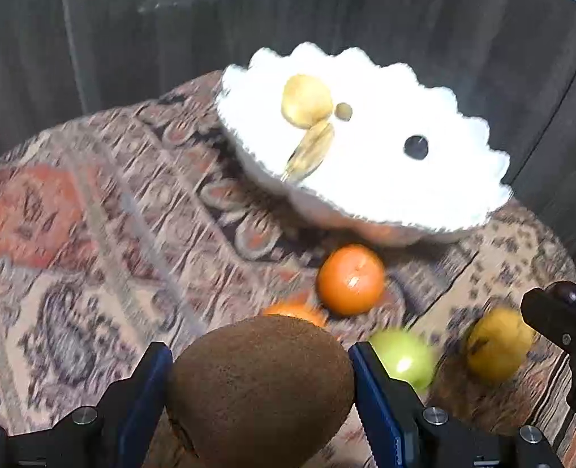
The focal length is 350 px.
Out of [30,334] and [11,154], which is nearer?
[30,334]

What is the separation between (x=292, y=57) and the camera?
364mm

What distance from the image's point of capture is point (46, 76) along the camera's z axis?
314 mm

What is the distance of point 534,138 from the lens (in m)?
0.37

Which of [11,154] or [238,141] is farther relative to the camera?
[11,154]

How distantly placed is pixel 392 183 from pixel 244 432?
0.29 metres

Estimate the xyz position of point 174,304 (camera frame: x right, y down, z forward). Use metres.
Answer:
(-0.075, 0.047, 0.220)

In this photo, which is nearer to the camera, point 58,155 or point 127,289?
point 127,289

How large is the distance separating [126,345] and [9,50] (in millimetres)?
356

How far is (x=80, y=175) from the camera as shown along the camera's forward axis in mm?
280

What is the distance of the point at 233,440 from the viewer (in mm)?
81

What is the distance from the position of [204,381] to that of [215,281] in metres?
0.15

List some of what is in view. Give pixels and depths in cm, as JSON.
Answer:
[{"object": "kiwi", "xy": [259, 397], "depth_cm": 8.5}, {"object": "patterned cloth", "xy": [65, 271], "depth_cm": 21.6}]

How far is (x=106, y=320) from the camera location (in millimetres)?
201

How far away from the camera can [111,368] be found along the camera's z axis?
181 mm

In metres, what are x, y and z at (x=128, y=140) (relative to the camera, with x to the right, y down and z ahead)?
(-0.160, -0.098, 0.319)

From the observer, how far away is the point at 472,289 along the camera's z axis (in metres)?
0.27

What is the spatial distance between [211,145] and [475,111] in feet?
1.20
